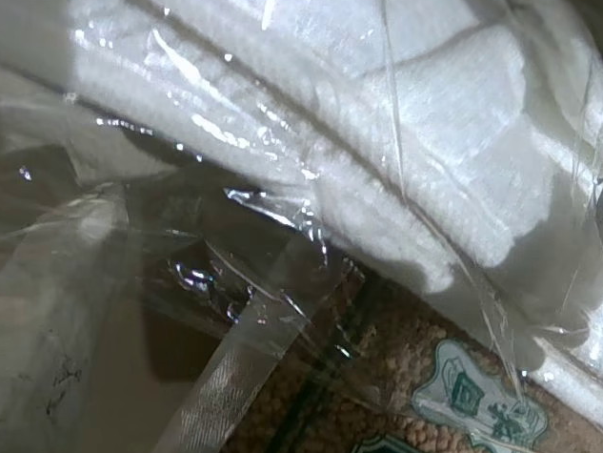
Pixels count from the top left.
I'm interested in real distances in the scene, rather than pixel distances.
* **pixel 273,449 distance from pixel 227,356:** 2.3 cm
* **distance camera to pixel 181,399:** 13.8 cm
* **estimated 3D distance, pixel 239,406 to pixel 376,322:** 3.6 cm
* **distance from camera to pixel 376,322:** 13.9 cm
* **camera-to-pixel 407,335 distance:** 13.9 cm
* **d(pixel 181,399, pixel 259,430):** 2.0 cm
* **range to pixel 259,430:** 13.1 cm
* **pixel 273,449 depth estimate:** 13.0 cm
